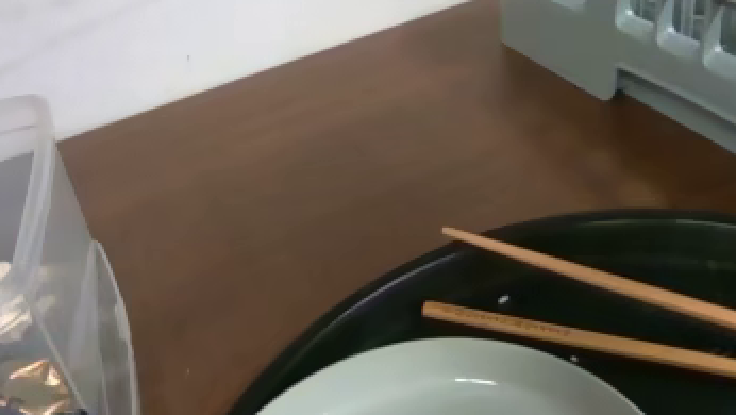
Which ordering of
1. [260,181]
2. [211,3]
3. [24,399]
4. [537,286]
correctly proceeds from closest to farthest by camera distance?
[24,399] < [537,286] < [260,181] < [211,3]

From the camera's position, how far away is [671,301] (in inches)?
12.17

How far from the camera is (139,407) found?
34.2 cm

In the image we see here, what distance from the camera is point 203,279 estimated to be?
42.1 centimetres

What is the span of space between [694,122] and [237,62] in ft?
1.322

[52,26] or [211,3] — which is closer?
[52,26]

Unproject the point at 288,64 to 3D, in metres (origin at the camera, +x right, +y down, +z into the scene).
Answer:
(-0.073, -0.134, 0.661)

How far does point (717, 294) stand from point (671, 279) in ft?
0.078

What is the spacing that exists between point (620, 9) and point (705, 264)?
19.8 centimetres

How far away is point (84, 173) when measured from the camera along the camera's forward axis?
1.825 feet

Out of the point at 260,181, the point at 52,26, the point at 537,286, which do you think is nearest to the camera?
the point at 537,286

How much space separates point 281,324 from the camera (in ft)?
1.235

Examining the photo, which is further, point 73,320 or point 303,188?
point 303,188

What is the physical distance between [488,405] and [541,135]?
23.8 centimetres

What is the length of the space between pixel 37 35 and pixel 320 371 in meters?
0.404

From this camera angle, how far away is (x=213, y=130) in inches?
22.65

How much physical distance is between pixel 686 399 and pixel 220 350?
0.229 meters

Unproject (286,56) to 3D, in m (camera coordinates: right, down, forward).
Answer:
(-0.076, -0.143, 0.664)

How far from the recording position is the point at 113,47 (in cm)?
59.9

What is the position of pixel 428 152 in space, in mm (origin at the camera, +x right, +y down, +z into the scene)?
(44, -39, 488)

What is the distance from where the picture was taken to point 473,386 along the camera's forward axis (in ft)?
0.997

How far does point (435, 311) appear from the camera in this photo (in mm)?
346

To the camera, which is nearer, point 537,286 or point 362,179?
point 537,286
